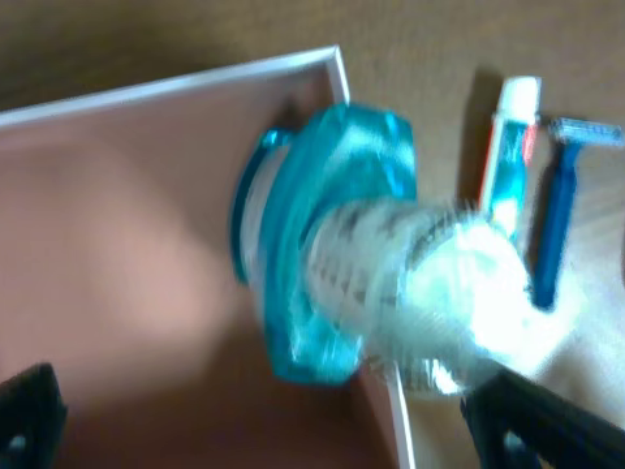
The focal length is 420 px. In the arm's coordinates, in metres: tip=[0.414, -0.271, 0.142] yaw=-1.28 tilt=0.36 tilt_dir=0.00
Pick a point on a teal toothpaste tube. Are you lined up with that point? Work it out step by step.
Teal toothpaste tube: at (514, 119)
Where the gripper would land: (259, 350)
Gap right in the image ≈ 0.152 m
Gap up in the image ≈ 0.084 m
Image right, in the arm's axes = (cos(yaw), sin(yaw)) = (cos(-1.28), sin(-1.28)) = (0.287, -0.958)
Image up, in the arm's axes = (-sin(yaw), cos(yaw)) = (0.958, 0.287)
Move = gap right × image right + gap up × image up = 0.152 × (0.287, -0.958) + 0.084 × (0.958, 0.287) = (0.124, -0.122) m
Goal = tip + move = (0.414, -0.271) + (0.124, -0.122) = (0.538, -0.393) m
Distance to move = √(0.124² + (-0.122)²) = 0.174 m
Lined up (within 0.02 m)? 0.174 ≥ 0.02, so no
